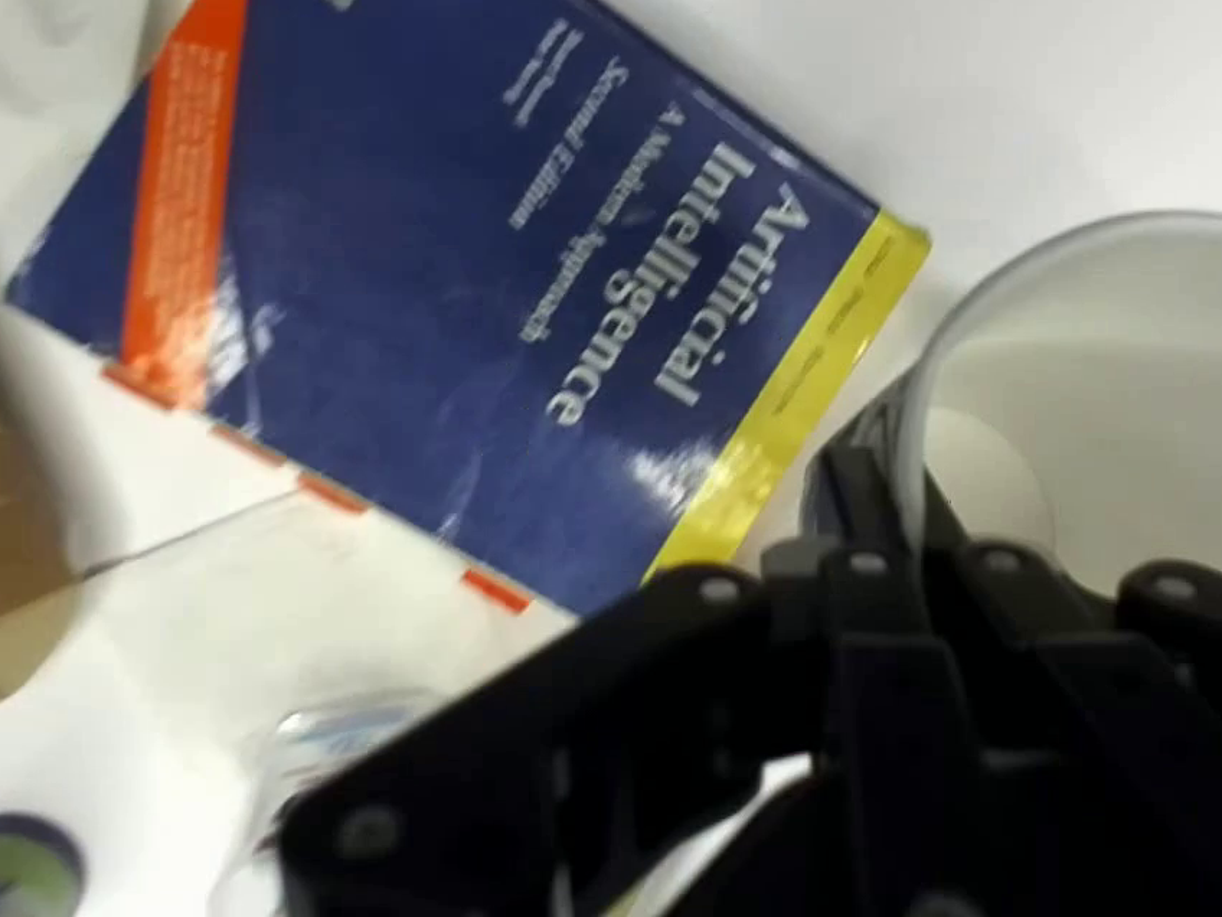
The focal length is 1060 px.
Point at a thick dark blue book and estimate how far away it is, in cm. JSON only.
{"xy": [440, 244], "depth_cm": 32.9}
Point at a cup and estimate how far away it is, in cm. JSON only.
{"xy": [1176, 395], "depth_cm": 19.3}
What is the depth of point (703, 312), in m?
0.347
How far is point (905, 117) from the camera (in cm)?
41.3
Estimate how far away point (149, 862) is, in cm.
39.4
